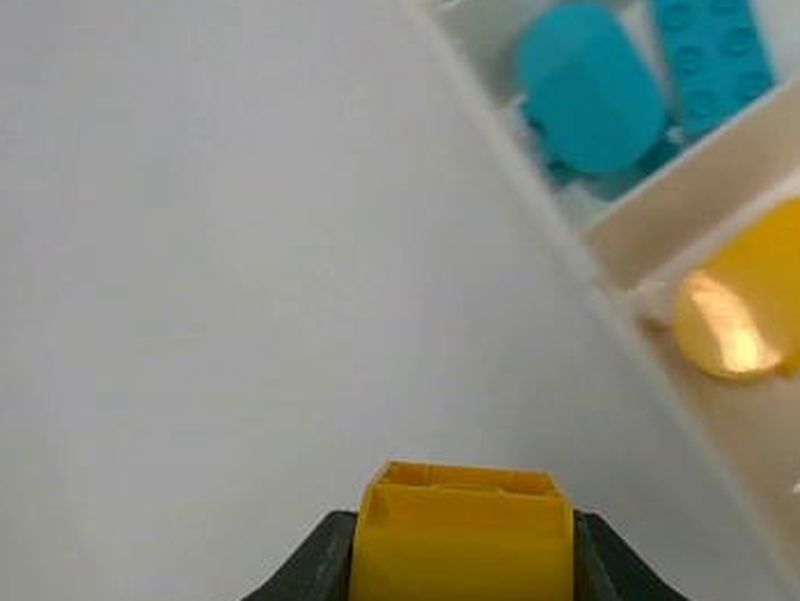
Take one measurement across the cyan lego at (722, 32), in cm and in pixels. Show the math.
Physical span: about 3.0 cm
Edge pixels: (664, 50), (756, 22)
Span in pixels = sqrt((756 - 664)^2 + (50 - 22)^2) = 96 px
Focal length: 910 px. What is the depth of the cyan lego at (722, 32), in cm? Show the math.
Distance from the camera = focal length * physical span / span in pixels = 910 * 3.0 / 96 = 28.4 cm
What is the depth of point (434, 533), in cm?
12.5
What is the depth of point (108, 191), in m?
0.405
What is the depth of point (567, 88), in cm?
29.4
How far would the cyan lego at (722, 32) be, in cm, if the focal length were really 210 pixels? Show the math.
Distance from the camera = focal length * physical span / span in pixels = 210 * 3.0 / 96 = 6.6 cm
